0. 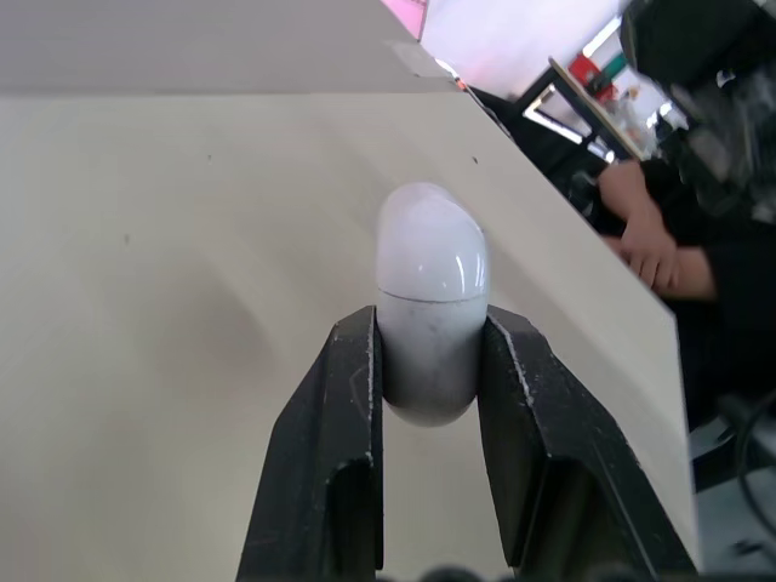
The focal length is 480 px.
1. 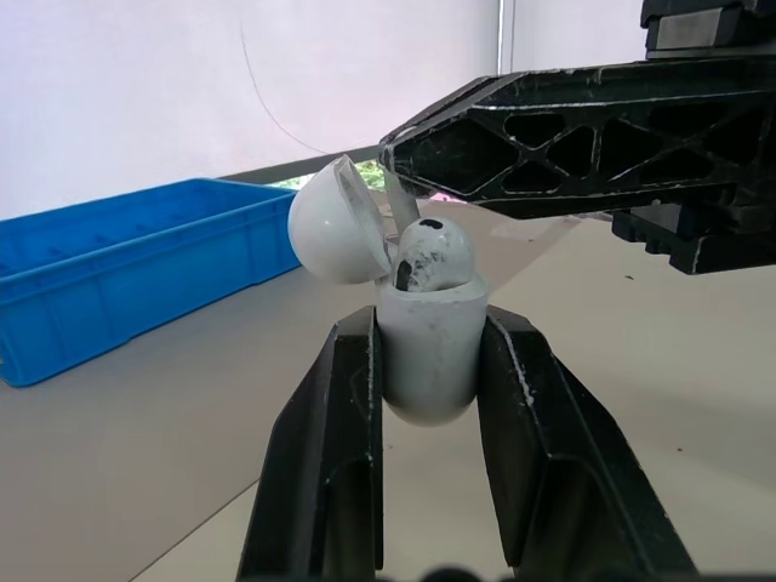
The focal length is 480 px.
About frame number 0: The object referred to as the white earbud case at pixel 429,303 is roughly 4.4 cm long.
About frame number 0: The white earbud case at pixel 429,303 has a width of 1.9 cm.
